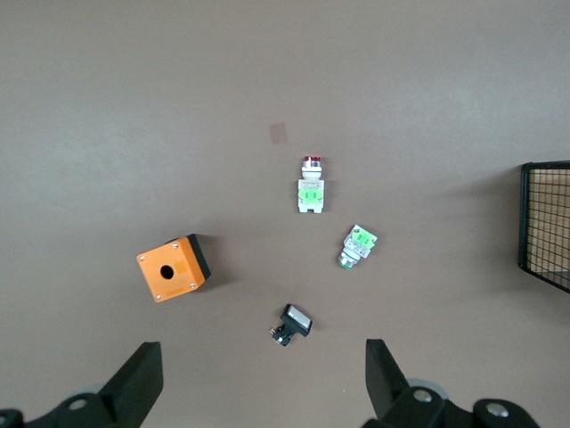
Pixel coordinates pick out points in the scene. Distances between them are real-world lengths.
the spot at pixel (394, 259)–the spot at pixel (225, 275) distance: 270 mm.
distance the spot at pixel (204, 83) to the spot at pixel (240, 175): 149 mm.
the spot at pixel (110, 198)–the spot at pixel (422, 176) distance: 497 mm.
the spot at pixel (204, 83) depth value: 523 mm.
